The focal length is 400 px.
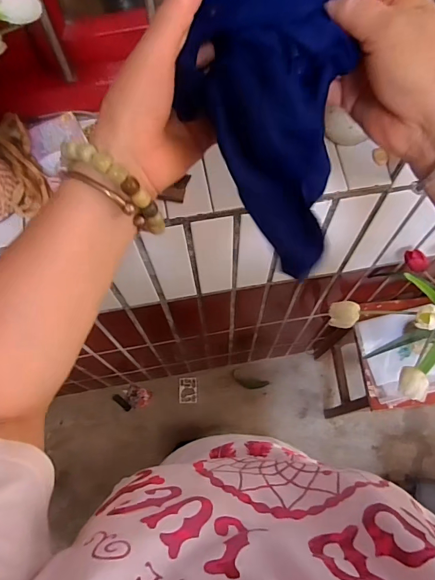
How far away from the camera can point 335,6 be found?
26.3 cm

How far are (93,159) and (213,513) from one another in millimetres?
242

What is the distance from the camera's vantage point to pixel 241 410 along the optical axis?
127.9cm

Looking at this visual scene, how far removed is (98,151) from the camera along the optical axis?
0.26 meters

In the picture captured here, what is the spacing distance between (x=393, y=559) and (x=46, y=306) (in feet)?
0.85

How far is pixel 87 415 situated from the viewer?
4.275 ft

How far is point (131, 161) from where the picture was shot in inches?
10.60

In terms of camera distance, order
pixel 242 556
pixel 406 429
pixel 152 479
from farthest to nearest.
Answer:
pixel 406 429 > pixel 152 479 > pixel 242 556

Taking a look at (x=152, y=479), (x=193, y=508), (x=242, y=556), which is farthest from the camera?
(x=152, y=479)

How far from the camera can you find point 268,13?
25.3 cm

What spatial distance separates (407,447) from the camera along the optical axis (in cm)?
120.8

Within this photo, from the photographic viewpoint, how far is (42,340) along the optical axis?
0.27 m

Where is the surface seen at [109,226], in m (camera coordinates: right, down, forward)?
(-0.075, -0.041, 0.281)

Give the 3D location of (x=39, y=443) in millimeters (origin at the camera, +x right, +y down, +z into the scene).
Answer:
(-146, 127, 318)

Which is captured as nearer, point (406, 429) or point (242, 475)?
point (242, 475)

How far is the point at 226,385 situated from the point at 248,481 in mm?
1023

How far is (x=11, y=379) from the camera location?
0.900 ft

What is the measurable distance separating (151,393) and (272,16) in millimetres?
1195

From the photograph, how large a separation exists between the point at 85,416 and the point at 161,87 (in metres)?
1.25

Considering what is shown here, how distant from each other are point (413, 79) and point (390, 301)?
0.80 m

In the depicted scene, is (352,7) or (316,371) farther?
(316,371)

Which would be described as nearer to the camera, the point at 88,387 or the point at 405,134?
the point at 405,134

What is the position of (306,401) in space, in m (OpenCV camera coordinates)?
(0.292, 0.373, 1.282)
